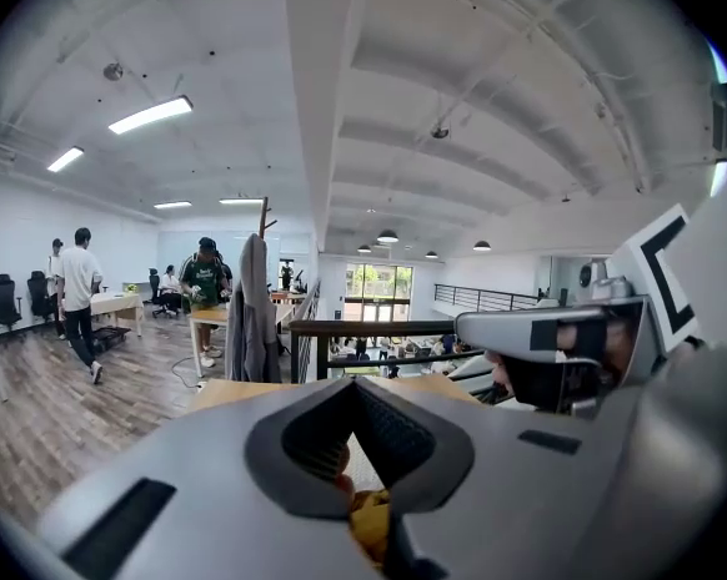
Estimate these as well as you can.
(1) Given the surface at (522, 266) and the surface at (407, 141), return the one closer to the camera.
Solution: surface at (407, 141)
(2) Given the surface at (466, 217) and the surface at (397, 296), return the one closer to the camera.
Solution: surface at (466, 217)
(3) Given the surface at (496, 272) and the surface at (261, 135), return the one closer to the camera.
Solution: surface at (261, 135)
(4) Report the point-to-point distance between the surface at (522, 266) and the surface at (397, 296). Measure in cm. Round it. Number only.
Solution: 475
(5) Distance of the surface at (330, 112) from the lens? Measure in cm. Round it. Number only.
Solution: 75
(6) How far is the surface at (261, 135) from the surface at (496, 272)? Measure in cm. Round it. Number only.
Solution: 772
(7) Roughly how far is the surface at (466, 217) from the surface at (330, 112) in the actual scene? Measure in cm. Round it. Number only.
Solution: 658
